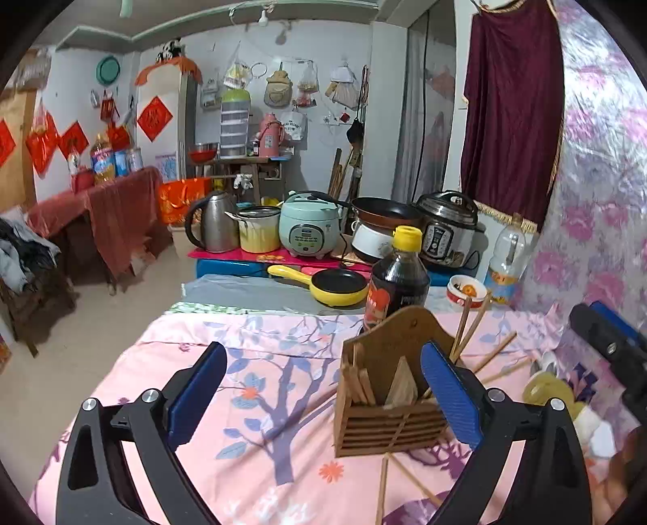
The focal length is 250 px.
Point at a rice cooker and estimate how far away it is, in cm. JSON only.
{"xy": [308, 223], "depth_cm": 78.8}
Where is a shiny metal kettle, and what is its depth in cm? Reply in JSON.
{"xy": [218, 230], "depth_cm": 84.9}
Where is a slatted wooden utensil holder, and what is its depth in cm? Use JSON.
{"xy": [364, 429], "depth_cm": 23.4}
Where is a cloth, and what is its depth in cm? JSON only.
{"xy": [510, 164], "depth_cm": 62.5}
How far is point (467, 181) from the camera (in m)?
0.86
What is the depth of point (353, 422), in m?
0.23
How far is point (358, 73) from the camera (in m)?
1.67
